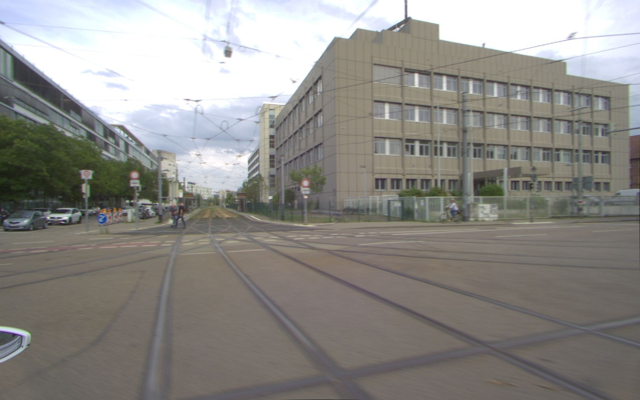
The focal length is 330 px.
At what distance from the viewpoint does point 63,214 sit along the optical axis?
32304 millimetres

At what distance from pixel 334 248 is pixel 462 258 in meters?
4.05

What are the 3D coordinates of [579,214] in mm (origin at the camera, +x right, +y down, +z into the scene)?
(24697, 728, 31235)

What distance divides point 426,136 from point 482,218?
2157cm

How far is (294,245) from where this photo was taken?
12.3 meters

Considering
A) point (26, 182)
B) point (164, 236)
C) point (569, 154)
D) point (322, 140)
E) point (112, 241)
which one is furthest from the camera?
point (569, 154)

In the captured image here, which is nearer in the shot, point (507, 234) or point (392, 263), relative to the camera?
point (392, 263)

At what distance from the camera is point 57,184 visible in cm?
3533

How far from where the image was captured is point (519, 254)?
9.47 meters

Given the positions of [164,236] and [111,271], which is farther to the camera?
[164,236]

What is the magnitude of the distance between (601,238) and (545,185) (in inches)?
1933

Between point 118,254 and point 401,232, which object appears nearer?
point 118,254

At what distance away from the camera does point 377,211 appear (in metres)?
35.2

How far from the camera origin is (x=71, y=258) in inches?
378

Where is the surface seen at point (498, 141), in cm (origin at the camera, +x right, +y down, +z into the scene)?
(2697, -940, 4964)

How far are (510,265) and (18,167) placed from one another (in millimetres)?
41922

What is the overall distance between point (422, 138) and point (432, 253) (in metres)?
38.6

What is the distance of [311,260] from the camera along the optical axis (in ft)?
29.1

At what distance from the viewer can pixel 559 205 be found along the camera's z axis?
31.8 meters

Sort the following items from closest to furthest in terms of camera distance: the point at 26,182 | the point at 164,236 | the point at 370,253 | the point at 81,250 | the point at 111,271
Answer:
1. the point at 111,271
2. the point at 370,253
3. the point at 81,250
4. the point at 164,236
5. the point at 26,182

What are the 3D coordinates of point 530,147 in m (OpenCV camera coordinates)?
(33.44, -8.95, 52.08)

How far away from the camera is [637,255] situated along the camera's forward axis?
9.20m

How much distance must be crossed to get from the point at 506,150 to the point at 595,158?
2035 cm
